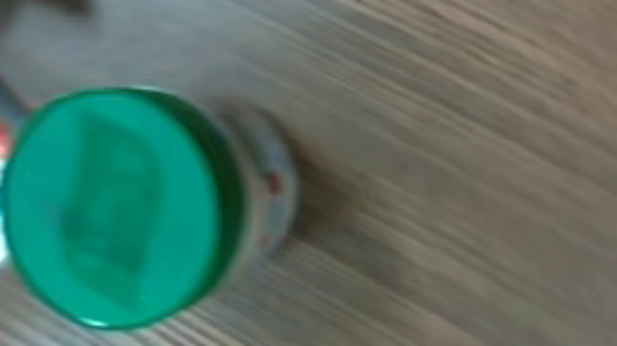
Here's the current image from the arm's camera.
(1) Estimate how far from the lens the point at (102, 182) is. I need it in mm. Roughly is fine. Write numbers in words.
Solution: one hundred ninety-seven millimetres
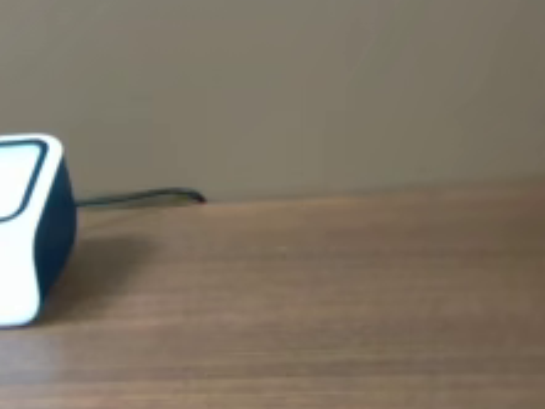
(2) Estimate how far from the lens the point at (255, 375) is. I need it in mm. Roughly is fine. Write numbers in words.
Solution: four hundred thirty-one millimetres
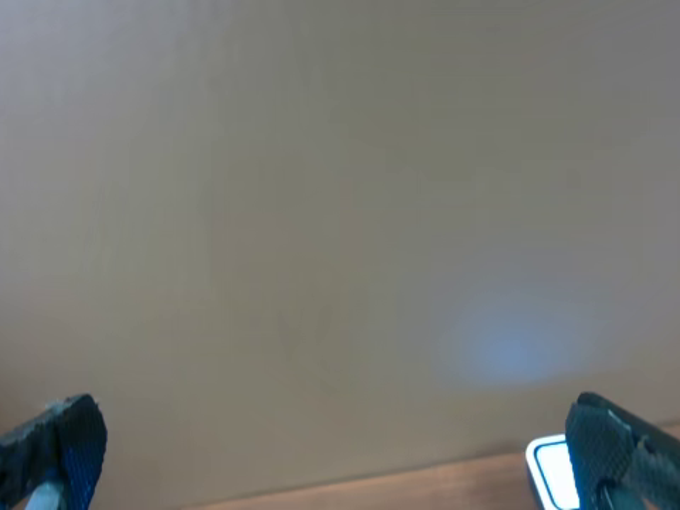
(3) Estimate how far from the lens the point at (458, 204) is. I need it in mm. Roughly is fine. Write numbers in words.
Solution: five hundred thirty-four millimetres
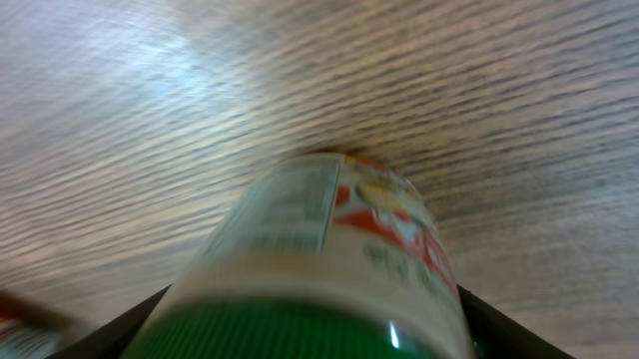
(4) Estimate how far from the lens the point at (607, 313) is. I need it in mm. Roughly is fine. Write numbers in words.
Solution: one hundred eight millimetres
